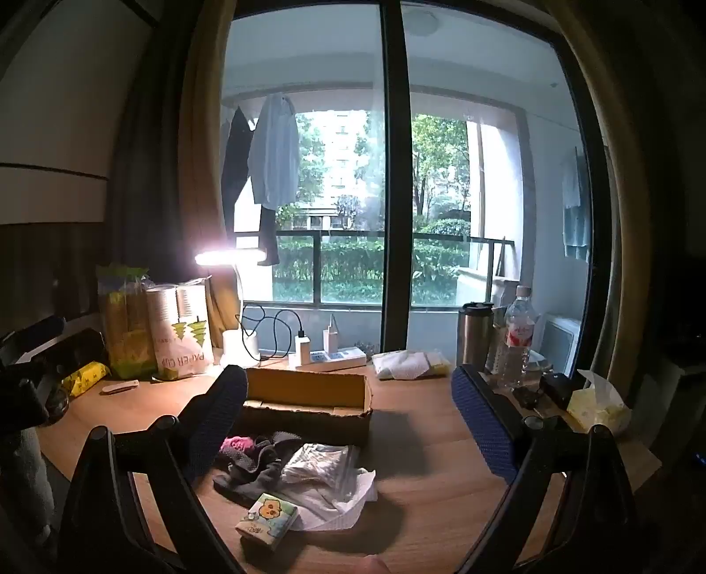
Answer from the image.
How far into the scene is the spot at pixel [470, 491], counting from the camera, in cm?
25.3 centimeters
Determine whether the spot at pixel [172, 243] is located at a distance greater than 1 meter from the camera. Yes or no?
No
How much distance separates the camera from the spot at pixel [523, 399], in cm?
41.7 centimeters
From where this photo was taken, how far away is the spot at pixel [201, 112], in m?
0.517 meters
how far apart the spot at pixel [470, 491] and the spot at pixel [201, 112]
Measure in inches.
36.8 inches
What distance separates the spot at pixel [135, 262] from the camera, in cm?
57.1 centimeters
